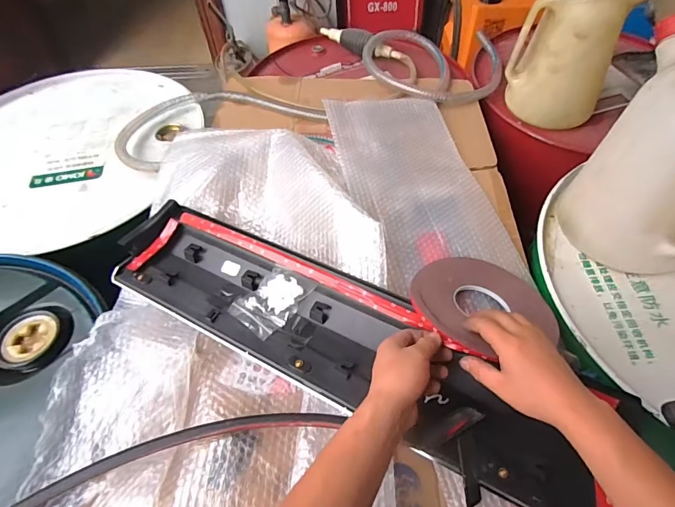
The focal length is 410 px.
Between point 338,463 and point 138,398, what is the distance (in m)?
0.310

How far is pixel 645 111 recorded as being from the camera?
48.0cm

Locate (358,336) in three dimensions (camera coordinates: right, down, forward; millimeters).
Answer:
(30, 111, 553)

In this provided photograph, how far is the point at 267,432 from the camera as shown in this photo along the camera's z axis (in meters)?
0.515

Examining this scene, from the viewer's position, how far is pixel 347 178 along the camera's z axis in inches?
28.04

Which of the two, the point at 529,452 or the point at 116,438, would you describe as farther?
the point at 116,438

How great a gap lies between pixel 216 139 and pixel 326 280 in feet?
1.236

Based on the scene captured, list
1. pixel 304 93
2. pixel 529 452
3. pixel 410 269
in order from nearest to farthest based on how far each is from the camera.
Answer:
pixel 529 452
pixel 410 269
pixel 304 93

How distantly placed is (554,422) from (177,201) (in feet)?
2.084

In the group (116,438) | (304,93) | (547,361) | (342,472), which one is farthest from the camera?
(304,93)

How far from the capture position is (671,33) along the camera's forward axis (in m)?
0.484

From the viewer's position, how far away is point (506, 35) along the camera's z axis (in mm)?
1130

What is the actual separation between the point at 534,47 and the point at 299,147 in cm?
55.4

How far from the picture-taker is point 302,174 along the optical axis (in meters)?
0.681

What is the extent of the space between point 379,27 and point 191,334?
172.7 centimetres

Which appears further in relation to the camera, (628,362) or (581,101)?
(581,101)

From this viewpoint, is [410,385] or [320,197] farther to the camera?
[320,197]

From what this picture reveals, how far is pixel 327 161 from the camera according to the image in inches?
29.16

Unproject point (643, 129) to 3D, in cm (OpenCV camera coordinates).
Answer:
(38.9, -15.7, 48.8)

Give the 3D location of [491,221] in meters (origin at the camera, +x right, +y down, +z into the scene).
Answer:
(0.262, -0.055, 0.671)

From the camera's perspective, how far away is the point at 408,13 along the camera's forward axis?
173.9 cm

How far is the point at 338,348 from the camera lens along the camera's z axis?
1.783 feet

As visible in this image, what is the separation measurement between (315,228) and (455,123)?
1.361 ft
